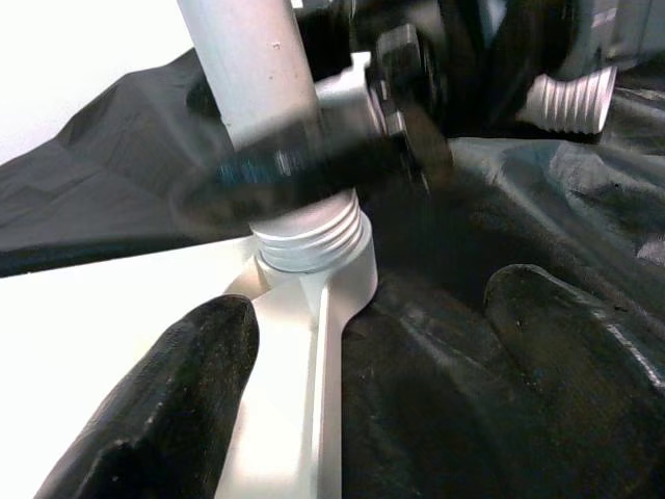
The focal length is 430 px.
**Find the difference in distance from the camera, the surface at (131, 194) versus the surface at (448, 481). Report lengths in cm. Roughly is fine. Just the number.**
17

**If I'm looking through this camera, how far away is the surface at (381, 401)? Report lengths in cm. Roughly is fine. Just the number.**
18

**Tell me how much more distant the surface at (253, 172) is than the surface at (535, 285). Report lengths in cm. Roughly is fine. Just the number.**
4

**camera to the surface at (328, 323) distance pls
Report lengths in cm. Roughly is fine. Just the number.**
18

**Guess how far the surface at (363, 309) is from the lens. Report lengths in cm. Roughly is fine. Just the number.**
21

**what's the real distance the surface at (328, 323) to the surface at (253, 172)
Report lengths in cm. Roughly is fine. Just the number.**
8

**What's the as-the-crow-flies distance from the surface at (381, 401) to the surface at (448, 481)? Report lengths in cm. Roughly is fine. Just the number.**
4

